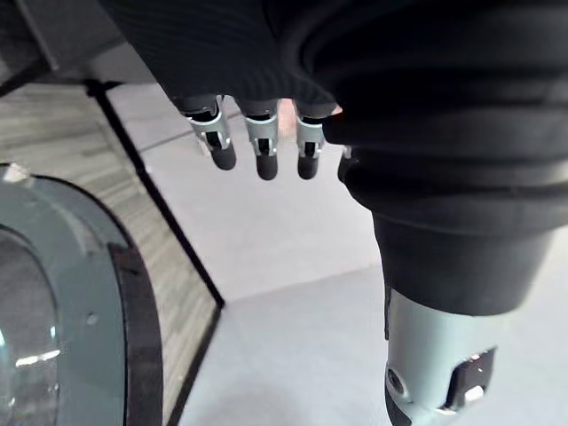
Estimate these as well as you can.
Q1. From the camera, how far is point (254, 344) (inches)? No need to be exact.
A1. The depth is 44in.

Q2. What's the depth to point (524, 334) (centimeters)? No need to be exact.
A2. Around 80cm.

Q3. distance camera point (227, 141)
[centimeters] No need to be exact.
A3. Maybe 17cm.

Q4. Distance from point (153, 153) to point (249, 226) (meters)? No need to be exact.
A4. Best guess: 0.52m.

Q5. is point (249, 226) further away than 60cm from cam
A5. yes

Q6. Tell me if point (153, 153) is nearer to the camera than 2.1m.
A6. yes

